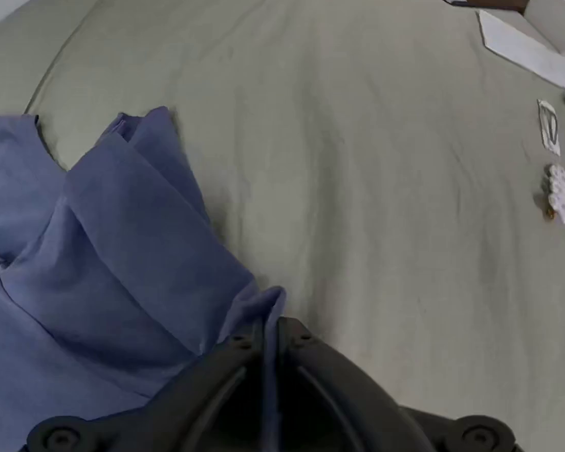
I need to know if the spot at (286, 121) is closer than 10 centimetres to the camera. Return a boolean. False
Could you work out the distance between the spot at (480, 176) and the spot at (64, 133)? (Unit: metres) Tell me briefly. The distance of the spot at (480, 176) from the spot at (64, 133) is about 0.290 metres.
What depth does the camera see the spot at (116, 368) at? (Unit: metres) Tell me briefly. The depth of the spot at (116, 368) is 0.123 metres.
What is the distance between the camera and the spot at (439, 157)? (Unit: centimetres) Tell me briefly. In camera coordinates, the spot at (439, 157) has a depth of 14.8 centimetres.
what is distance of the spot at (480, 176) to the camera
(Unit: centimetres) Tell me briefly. The range from the camera to the spot at (480, 176) is 14.2 centimetres.
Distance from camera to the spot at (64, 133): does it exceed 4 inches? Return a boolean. True
